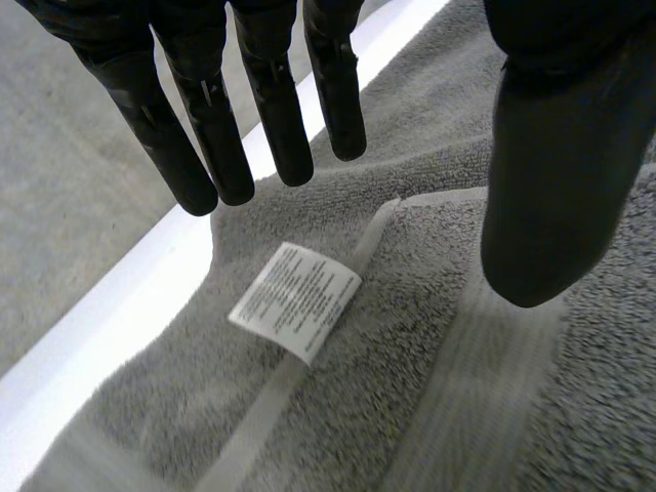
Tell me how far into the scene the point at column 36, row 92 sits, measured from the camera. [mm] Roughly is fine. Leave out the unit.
485
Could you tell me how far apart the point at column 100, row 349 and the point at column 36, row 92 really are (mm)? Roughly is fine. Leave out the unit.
338
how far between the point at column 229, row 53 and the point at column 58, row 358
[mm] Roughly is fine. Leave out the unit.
501
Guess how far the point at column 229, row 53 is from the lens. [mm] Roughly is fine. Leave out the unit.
644
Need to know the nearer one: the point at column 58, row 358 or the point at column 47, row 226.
point at column 58, row 358
